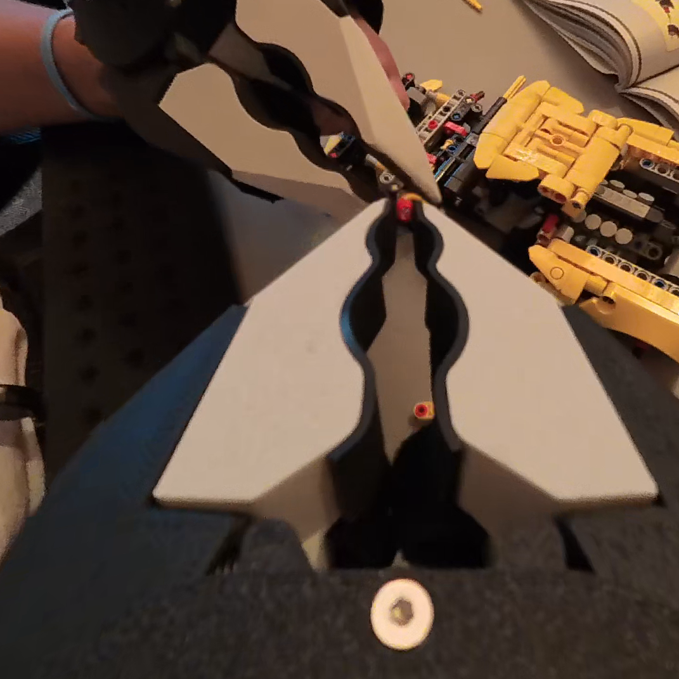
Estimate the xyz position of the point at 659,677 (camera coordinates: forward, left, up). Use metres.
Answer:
(0.047, -0.029, -0.029)

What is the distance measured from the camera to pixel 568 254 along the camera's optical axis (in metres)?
0.223

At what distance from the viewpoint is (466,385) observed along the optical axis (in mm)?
79

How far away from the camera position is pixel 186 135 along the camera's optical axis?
0.175 m

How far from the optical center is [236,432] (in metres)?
0.078

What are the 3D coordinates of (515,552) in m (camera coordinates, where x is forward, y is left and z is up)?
(0.060, -0.020, -0.023)

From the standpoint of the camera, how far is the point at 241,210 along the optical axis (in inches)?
12.78

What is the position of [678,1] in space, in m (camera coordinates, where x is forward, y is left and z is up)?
(0.275, -0.220, 0.221)

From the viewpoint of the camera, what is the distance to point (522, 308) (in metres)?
0.091

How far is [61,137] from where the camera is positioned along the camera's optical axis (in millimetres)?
343

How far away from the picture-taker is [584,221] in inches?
9.36

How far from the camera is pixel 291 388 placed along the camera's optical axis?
0.083 meters
